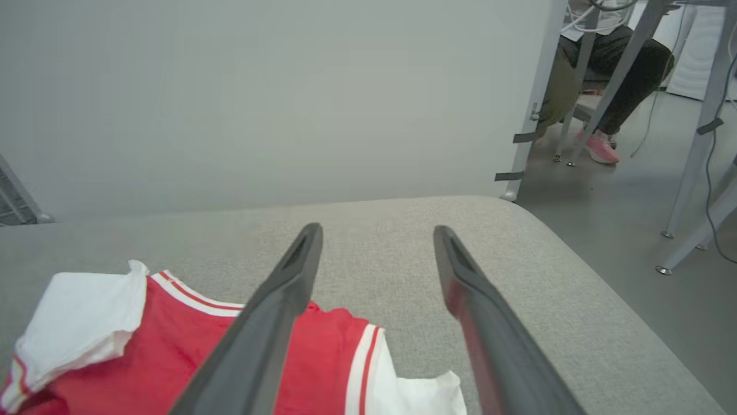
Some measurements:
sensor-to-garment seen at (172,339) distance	0.225m
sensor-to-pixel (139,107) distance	0.551m
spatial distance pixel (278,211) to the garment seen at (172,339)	0.223m
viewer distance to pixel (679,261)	0.894m
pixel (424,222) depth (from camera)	0.385m
